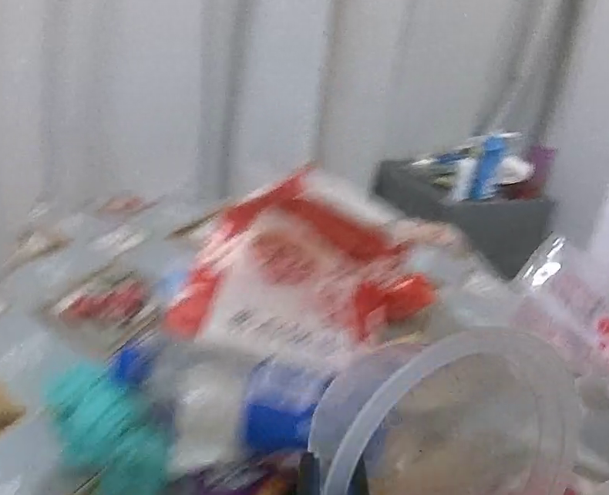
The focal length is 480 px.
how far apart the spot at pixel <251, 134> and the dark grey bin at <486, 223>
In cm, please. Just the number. 65.4
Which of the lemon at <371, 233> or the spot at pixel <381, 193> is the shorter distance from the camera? No lemon visible
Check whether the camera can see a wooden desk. No
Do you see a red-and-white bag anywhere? Yes
